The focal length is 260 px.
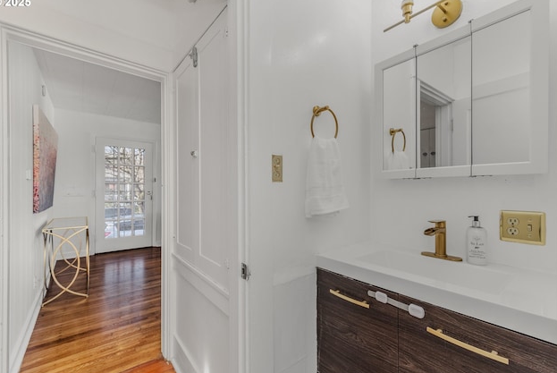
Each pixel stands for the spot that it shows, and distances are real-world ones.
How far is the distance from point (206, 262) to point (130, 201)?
4080mm

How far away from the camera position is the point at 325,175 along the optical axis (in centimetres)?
119

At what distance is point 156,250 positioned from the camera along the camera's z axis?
187 inches

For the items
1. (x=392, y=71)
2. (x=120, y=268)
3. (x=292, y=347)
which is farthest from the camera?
(x=120, y=268)

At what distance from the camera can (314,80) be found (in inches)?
49.3

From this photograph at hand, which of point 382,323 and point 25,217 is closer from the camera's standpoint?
point 382,323

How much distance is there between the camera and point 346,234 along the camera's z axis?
141 centimetres

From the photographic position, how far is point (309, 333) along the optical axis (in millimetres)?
1226

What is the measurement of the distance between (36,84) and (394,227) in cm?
332

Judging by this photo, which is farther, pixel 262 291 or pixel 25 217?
pixel 25 217

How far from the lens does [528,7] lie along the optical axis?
3.23ft

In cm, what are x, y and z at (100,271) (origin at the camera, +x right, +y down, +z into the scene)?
(-242, 115, 354)

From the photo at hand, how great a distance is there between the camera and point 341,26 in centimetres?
139

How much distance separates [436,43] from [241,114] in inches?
38.5

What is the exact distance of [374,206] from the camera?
5.05 ft

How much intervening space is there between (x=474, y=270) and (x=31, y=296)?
3.18 meters

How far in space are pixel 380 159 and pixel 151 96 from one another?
3.20 meters

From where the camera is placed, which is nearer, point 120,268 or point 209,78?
point 209,78

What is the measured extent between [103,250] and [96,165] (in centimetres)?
143

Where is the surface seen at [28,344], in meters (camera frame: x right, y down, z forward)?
(-1.85, 1.17, 1.92)

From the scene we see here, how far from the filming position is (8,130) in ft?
4.26

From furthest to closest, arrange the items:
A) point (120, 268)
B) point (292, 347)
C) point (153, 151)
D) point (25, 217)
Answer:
point (153, 151) → point (120, 268) → point (25, 217) → point (292, 347)

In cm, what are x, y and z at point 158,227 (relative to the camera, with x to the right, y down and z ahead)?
(-228, 78, 497)
